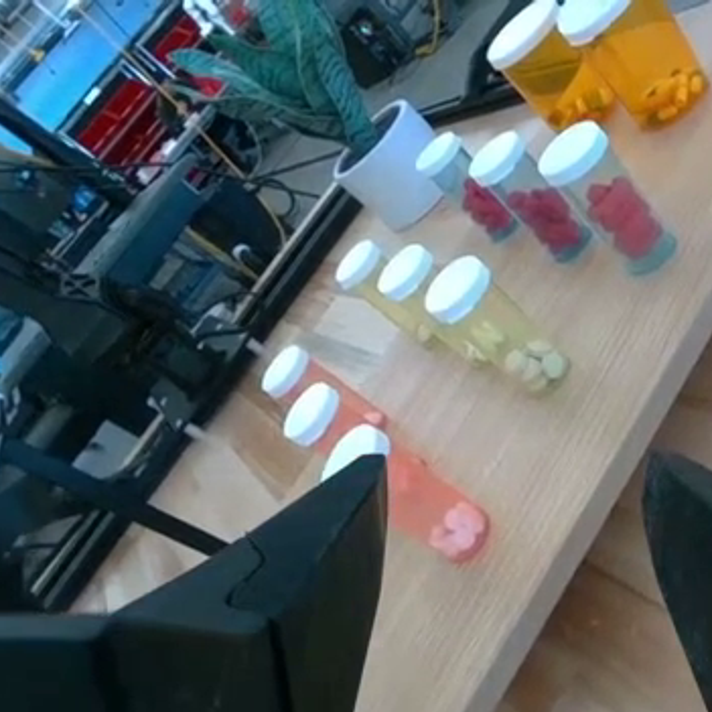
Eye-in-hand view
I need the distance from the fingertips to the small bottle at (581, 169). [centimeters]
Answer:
About 16.6 centimetres.
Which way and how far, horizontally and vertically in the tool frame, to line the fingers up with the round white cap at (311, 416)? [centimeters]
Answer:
6.8 centimetres to the left, 5.5 centimetres down.
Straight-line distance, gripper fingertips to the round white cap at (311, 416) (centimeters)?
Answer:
About 16.9 centimetres.
